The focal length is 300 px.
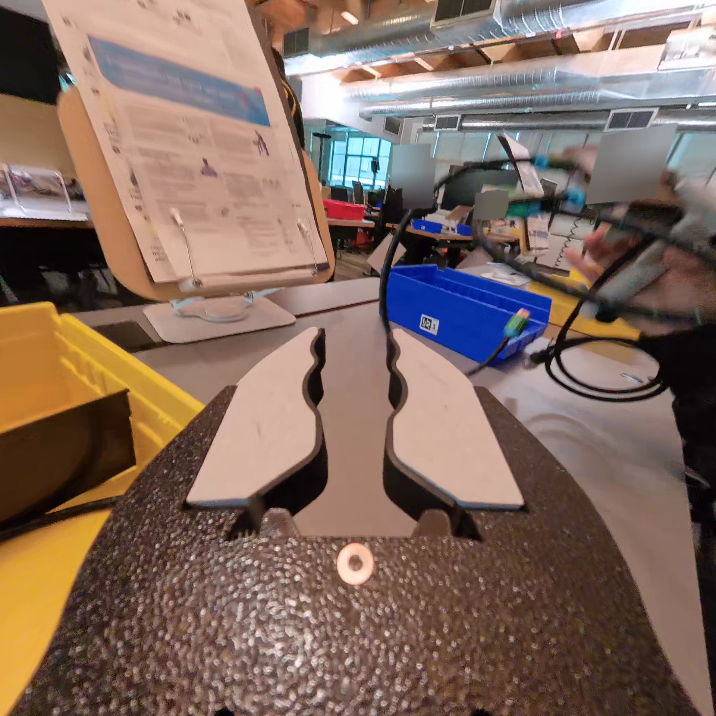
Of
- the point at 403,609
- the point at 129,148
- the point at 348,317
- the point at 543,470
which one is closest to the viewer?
the point at 403,609

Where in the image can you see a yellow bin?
(116, 387)

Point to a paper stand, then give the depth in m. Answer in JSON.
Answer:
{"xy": [319, 216], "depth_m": 0.545}

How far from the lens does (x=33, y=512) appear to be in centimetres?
20.7

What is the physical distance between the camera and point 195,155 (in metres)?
0.394

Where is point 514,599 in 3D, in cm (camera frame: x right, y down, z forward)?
(2.4, 3.6, 4.5)

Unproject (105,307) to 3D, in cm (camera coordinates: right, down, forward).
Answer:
(-156.7, -31.3, 186.3)

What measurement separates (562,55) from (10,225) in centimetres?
631.3

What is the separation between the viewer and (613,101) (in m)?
4.501

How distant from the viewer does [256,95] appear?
464 millimetres

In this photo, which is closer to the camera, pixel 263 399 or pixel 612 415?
pixel 263 399

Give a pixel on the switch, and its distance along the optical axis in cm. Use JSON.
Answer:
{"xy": [639, 220], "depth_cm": 23.0}

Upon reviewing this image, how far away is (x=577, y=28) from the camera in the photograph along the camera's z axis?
3282 mm

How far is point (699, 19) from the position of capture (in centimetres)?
322.9

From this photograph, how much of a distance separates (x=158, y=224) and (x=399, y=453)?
0.420 metres

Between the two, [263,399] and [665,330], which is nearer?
[263,399]

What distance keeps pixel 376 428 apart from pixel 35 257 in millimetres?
1895

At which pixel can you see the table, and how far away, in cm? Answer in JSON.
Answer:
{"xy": [581, 445], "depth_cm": 36.5}

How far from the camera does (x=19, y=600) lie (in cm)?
17.0

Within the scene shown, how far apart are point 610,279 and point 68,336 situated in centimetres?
52.5

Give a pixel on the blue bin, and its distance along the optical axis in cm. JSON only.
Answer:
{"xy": [465, 306], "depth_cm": 50.8}

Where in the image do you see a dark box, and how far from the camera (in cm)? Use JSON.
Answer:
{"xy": [62, 445], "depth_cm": 20.3}

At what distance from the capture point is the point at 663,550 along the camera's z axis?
0.837 ft
